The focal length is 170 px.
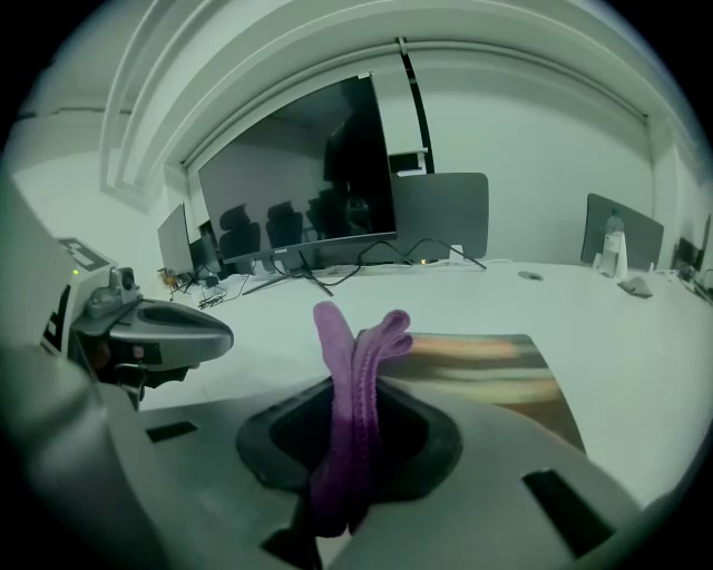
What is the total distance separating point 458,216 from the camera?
0.39 meters

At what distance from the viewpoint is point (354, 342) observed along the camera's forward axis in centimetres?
11.3

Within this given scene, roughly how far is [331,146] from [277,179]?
0.15 metres

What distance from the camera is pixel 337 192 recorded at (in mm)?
325

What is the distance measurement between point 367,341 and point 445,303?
8.92 inches

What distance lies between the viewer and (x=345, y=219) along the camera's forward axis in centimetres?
34.8

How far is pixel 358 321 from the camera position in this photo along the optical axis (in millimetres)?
275

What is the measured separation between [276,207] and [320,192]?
0.13 metres

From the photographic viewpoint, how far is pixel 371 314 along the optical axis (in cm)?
28.6

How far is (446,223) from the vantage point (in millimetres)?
407

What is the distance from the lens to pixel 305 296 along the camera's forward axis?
0.40 metres

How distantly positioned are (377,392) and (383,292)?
0.28m

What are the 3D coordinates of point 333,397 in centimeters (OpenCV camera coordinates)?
(-1.3, 6.6, 9.3)

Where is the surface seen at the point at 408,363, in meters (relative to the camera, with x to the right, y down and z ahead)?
(0.059, 0.082, 0.174)

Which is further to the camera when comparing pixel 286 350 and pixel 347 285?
pixel 347 285

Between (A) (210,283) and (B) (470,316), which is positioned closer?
(B) (470,316)

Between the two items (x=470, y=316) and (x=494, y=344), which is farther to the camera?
(x=470, y=316)

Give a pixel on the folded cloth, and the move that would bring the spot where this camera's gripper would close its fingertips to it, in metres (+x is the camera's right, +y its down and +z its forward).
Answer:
[354,390], offset (0.007, 0.006, -0.015)
